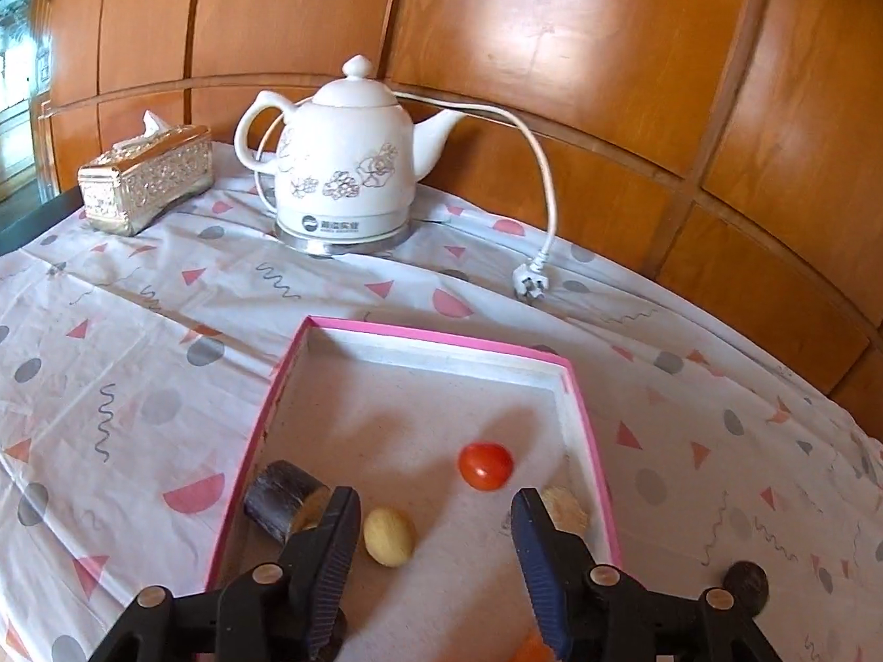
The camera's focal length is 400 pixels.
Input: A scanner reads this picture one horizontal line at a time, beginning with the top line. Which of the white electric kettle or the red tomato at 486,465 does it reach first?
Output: The white electric kettle
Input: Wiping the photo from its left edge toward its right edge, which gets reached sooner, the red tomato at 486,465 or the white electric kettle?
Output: The white electric kettle
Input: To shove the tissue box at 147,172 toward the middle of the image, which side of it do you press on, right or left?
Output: Left
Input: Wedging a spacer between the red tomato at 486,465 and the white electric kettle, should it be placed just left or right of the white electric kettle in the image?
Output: Right
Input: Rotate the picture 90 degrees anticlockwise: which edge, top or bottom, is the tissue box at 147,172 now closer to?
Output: Bottom
